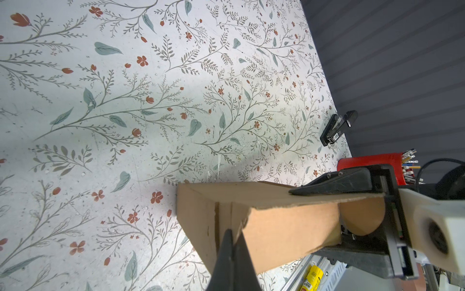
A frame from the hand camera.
> From the camera's viewpoint, does the black stapler sit closer or farther than the box at pixel (288, 225)?
farther
> If the robot picked up the box at pixel (288, 225), which way would it have to carry it in the image to reach the black stapler, down or up?
up
> left or right: which way should the black stapler move to be centred horizontally in the shot?
left
